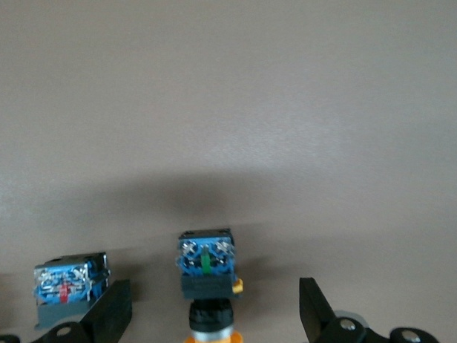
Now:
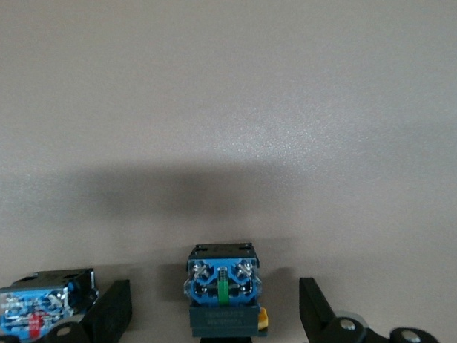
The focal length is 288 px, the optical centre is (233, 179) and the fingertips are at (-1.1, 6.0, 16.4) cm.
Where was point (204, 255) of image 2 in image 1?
[190, 236]
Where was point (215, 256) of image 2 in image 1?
[199, 237]
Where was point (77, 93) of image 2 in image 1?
[89, 113]
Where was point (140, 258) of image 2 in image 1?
[142, 242]
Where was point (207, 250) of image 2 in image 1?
[193, 233]
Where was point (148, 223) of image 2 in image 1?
[147, 215]
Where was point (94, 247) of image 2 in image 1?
[106, 234]
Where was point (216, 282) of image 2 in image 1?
[200, 256]
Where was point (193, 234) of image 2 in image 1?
[184, 222]
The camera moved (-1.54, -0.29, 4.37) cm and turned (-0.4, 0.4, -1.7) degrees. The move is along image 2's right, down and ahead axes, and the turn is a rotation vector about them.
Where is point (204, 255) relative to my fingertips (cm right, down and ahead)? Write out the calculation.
In image 1: (190, 236)
Lens distortion: small
Corrected for the turn = (190, 236) rotated by (0.4, -0.4, 1.7) degrees = (186, 233)
Parallax in y = 233 - 255 = -22 px
Pixels from centre = 233 - 179 = 54 px
Depth = (focal length * move down - pixels from centre * move ahead) / parallax = (288 * (-0.29) - 54 * 4.37) / (-22) = (-83.52 - 235.98) / (-22) = -319.5 / (-22) = 14.5 cm
Right of the camera = (x - centre x) * depth / focal length = (204 - 233) * 14.5 / 288 = -1.5 cm
Down from the camera = (y - centre y) * depth / focal length = (255 - 179) * 14.5 / 288 = 3.8 cm
Offset = (right, down, depth) - fingertips = (-1.5, 3.8, 14.5) - (-1.1, 6.0, 16.4) = (-0.4, -2.2, -1.9) cm
Would closing now pinch that exact spot? no
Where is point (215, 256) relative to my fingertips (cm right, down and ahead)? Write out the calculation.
In image 1: (199, 237)
Lens distortion: small
Corrected for the turn = (199, 237) rotated by (0.4, -0.4, 1.7) degrees = (195, 234)
Parallax in y = 234 - 256 = -22 px
Pixels from centre = 234 - 179 = 55 px
Depth = (focal length * move down - pixels from centre * move ahead) / parallax = (288 * (-0.29) - 55 * 4.37) / (-22) = (-83.52 - 240.35) / (-22) = -323.87 / (-22) = 14.7 cm
Right of the camera = (x - centre x) * depth / focal length = (215 - 233) * 14.7 / 288 = -0.9 cm
Down from the camera = (y - centre y) * depth / focal length = (256 - 179) * 14.7 / 288 = 3.9 cm
Offset = (right, down, depth) - fingertips = (-0.9, 3.9, 14.7) - (-1.1, 6.0, 16.4) = (0.2, -2.1, -1.7) cm
Would closing now pinch that exact spot? no
